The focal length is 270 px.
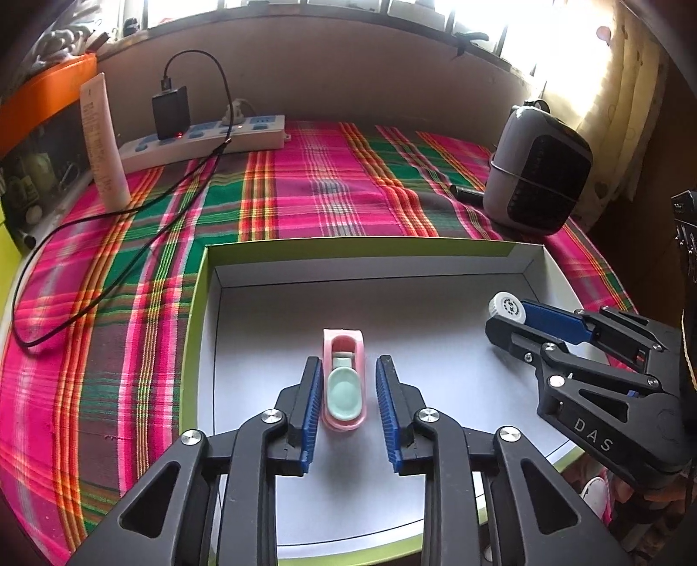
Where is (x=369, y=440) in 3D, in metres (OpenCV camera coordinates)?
(0.010, 0.068, 0.112)

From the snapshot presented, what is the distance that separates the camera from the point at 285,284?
0.16 m

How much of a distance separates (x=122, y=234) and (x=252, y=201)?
0.13 meters

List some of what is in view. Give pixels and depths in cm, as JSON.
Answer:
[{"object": "shallow cardboard tray", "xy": [349, 248], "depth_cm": 14.7}, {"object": "white tray", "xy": [244, 348], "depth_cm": 13.1}, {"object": "pink-and-mint plastic clip", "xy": [343, 383], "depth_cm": 10.5}]

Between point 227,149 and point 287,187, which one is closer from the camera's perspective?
point 287,187

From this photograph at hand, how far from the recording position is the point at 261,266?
143mm

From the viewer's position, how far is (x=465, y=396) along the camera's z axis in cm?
13.1

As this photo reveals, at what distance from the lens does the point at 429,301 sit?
167 millimetres

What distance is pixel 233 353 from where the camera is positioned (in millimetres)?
129

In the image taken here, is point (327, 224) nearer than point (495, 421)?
No

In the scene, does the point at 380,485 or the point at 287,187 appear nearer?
the point at 380,485

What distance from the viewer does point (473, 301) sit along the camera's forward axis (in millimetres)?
172

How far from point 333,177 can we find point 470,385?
0.729 feet

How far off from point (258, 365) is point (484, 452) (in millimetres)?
108

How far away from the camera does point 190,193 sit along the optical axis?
0.21m

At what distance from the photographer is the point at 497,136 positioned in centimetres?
48.4

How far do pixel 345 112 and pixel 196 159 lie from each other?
283mm

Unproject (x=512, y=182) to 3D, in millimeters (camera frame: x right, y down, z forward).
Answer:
(152, -105, 198)
